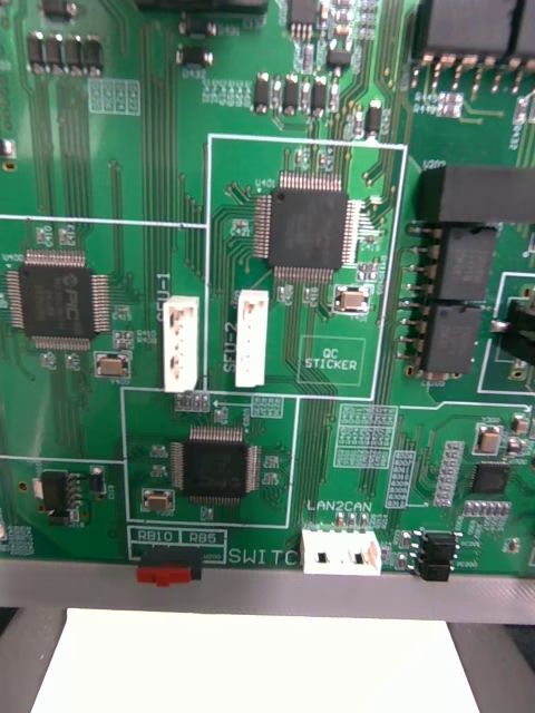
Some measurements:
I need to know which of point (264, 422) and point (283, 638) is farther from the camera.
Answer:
point (283, 638)
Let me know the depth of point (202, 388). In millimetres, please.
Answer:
around 62 mm
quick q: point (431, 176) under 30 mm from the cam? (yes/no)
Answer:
no
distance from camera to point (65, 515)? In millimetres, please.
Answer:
around 69 mm
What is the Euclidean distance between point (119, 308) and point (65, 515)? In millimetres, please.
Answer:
around 36 mm
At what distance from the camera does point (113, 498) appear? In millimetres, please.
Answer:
around 69 mm
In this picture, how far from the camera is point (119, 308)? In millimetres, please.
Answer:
around 58 mm
